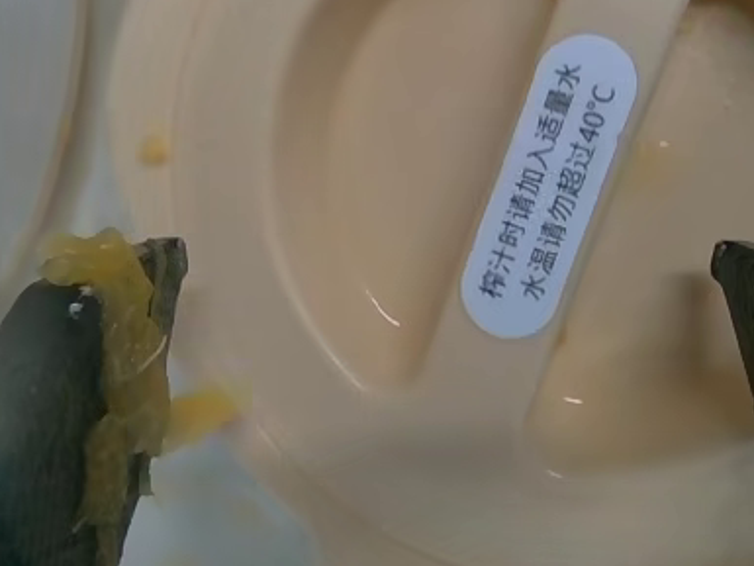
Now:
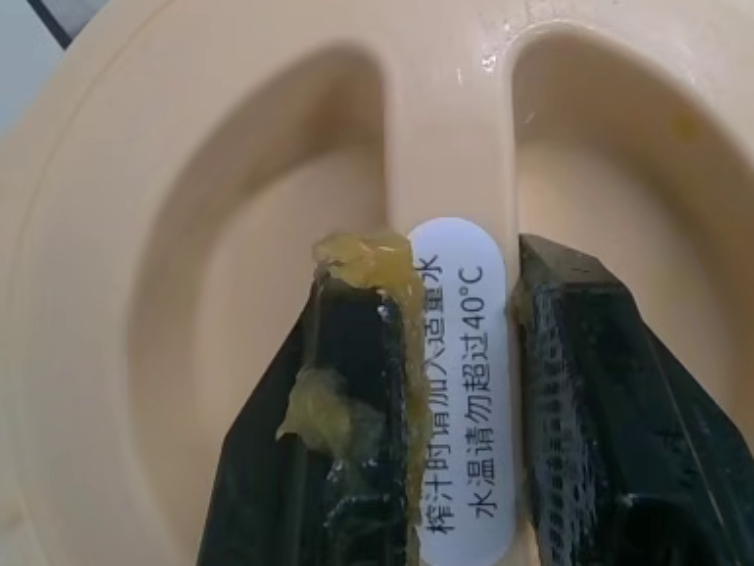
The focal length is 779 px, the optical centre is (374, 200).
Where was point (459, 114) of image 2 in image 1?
moved
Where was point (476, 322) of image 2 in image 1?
moved
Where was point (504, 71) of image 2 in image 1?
moved
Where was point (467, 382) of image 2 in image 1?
moved
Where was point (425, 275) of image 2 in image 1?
moved
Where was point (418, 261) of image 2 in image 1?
moved
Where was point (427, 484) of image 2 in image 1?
moved
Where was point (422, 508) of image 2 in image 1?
moved
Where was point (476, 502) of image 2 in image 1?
moved
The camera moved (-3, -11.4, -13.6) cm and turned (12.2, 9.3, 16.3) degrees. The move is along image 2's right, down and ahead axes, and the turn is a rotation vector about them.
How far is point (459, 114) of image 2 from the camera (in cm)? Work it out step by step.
In image 1: it moved, so can't triangulate
Depth by eye ≈ 10.1 cm
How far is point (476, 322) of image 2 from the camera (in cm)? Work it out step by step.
In image 1: it moved, so can't triangulate
Depth by eye ≈ 9.3 cm
